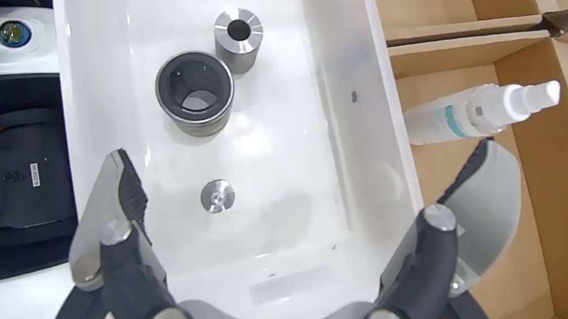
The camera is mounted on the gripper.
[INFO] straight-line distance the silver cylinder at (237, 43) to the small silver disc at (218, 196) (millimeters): 131
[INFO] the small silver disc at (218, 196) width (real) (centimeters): 3.0
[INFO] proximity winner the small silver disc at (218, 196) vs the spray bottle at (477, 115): spray bottle
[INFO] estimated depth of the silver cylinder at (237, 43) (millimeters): 226
